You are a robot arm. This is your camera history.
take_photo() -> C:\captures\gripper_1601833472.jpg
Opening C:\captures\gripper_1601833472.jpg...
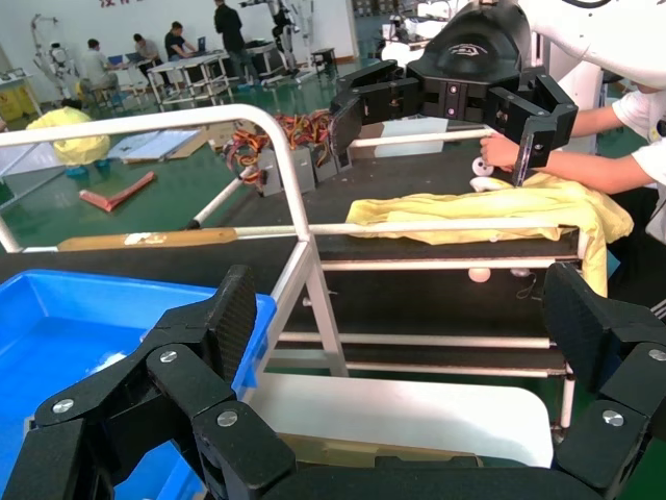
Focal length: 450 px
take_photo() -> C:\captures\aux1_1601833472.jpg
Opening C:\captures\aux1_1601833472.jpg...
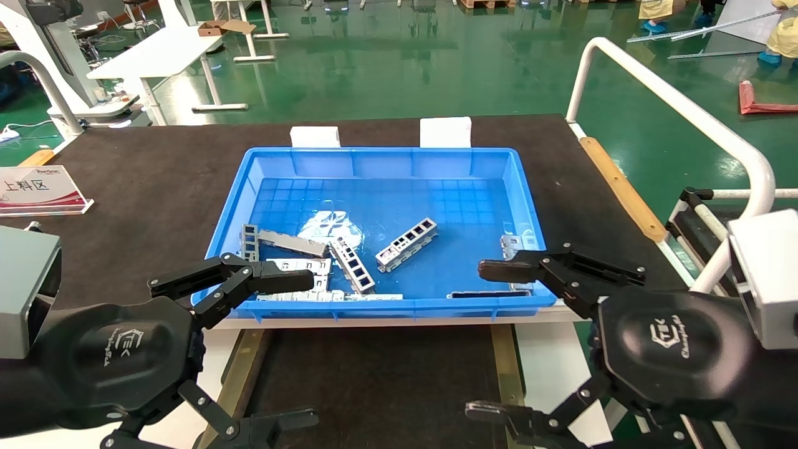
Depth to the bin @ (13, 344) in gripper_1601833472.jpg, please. 61.7 cm.
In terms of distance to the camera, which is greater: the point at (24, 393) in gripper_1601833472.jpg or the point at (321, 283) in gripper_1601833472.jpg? The point at (321, 283) in gripper_1601833472.jpg.
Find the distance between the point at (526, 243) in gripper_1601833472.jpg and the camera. 105.8 cm.
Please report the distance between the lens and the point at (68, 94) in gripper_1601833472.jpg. 725.9 cm.
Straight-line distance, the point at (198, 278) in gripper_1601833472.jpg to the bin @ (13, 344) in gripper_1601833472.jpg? 25.8 cm.
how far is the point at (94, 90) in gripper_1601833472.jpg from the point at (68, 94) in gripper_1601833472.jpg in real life 40.1 cm.
